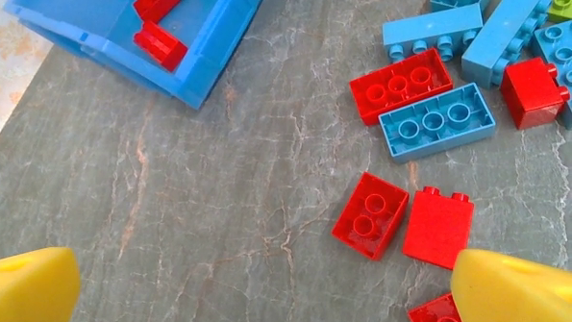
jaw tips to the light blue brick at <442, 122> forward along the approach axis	15 cm.
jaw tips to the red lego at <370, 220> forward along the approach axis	12 cm.
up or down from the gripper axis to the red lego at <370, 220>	Down.
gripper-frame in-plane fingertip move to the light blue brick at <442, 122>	Right 11 cm and down 3 cm.
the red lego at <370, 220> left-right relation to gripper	Right.
